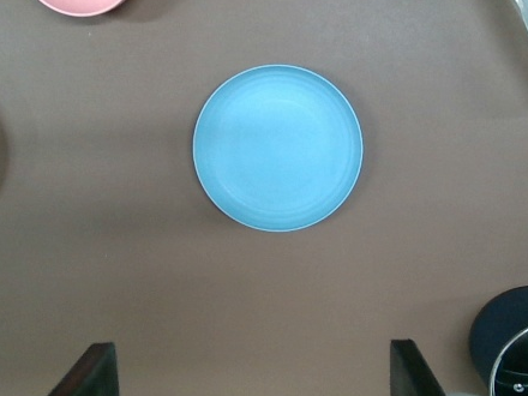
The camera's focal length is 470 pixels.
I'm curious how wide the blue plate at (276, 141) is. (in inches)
8.0

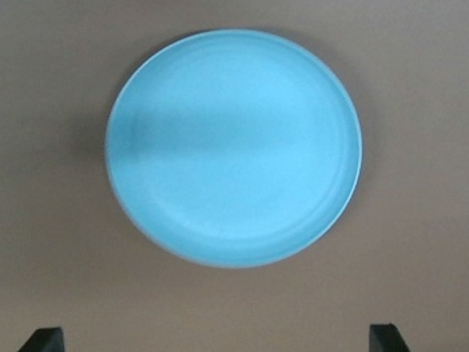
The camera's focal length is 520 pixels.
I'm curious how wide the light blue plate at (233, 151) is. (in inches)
7.9

